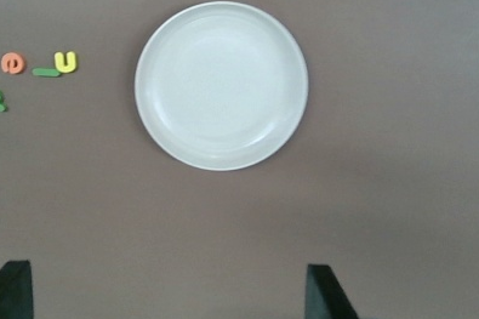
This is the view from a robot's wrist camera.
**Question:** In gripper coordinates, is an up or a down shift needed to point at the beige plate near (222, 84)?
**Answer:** Up

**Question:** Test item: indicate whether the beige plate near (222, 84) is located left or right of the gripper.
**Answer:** Right

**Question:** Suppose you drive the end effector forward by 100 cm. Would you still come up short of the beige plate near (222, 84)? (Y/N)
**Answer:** N

